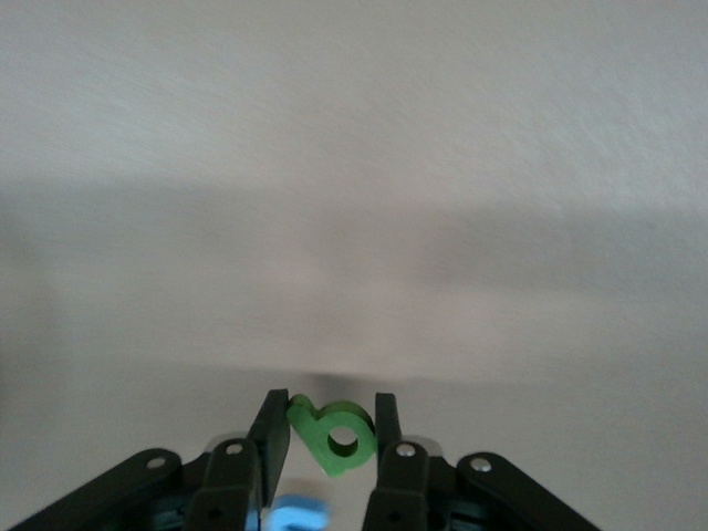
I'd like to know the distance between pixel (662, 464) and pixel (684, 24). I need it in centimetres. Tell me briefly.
distance from pixel (662, 464) to pixel (684, 24) is roughly 17.1 cm
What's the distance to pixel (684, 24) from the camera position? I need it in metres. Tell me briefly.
From the lens, pixel (684, 24) is about 0.146 m away.
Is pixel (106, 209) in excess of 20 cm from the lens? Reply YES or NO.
NO
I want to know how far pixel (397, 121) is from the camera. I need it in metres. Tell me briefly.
Looking through the camera, pixel (397, 121) is about 0.155 m away.
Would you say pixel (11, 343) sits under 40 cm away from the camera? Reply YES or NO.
YES
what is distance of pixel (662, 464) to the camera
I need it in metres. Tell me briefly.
From the viewpoint of this photo, pixel (662, 464) is 0.181 m away.
